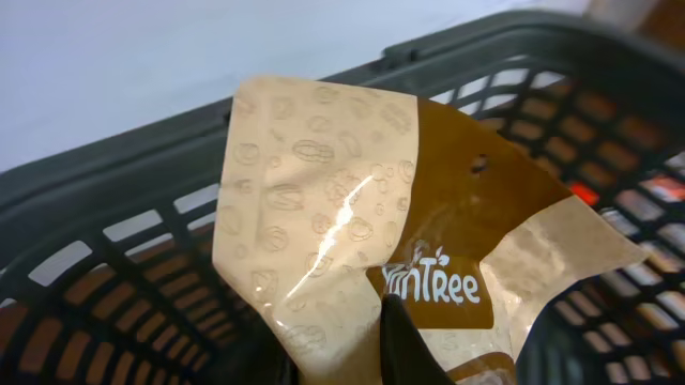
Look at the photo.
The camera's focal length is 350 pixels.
Question: Can you tell how far the spot at pixel 130,27 is from the camera (inches)? Leave out the unit.
Answer: 10.3

Question: Please estimate how far the spot at pixel 349,42 lies from the spot at pixel 607,335. Answer in inches. Leave out the unit.
Answer: 15.0

Question: The spot at pixel 28,213 or the spot at pixel 607,335, farther from camera?
Answer: spot at pixel 607,335

Question: Of the spot at pixel 349,42 and the spot at pixel 614,112, which lies nearer to the camera?
Answer: spot at pixel 614,112

Question: Looking at this photo, what's the depth of the spot at pixel 2,198 (inches)? Leave out the unit.
Answer: 5.8

Question: How far off is the spot at pixel 574,54 from whoever took this picture (inches)? Leave out the unit.
Answer: 10.3

